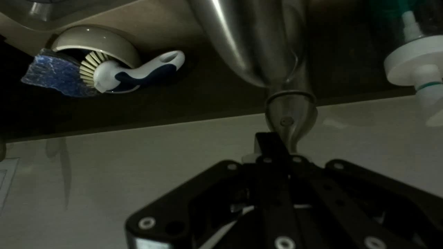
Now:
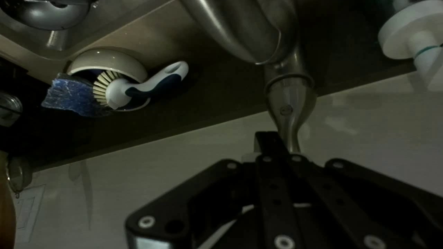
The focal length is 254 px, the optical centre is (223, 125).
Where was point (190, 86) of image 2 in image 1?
[183, 77]
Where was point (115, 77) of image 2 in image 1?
[105, 59]
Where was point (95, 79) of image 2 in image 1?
[83, 59]
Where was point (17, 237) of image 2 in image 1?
out of view
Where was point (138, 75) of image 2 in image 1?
[130, 59]
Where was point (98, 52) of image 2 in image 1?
[88, 29]
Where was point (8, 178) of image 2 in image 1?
out of view
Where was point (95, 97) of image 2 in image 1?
[81, 77]
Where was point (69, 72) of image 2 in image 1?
[54, 49]
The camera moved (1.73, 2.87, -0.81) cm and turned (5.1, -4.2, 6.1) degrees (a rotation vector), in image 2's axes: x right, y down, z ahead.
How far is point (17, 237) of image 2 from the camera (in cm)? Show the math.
In image 1: out of view, so can't triangulate
Depth by eye ≈ 54.0 cm
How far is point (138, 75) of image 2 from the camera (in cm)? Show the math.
In image 1: (130, 59)
Lens distortion: small
Without the rotation = (130, 59) rotated by (-5.1, 4.2, -6.1) degrees = (147, 93)
Shift in y = 93 - 75 = 18 px
Pixels from centre = 93 - 125 = -32 px
Depth = (focal length × move down - pixels from centre × move ahead) / shift = (254 × 2.87 - (-32) × (-0.81)) / 18 = (728.98 - 25.92) / 18 = 703.06 / 18 = 39.1 cm
